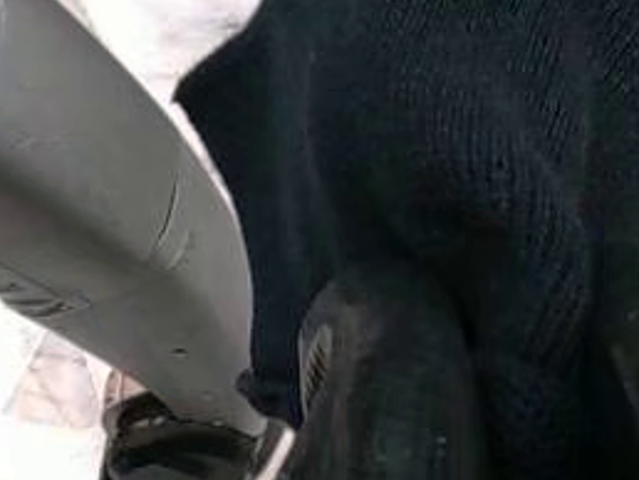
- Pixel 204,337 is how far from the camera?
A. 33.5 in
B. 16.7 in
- B
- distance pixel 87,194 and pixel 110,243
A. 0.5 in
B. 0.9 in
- B
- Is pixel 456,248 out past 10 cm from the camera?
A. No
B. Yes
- A
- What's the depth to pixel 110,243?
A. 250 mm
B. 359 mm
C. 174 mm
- B
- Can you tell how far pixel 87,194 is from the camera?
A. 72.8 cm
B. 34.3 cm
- B
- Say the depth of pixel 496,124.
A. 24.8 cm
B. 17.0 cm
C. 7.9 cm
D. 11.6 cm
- C
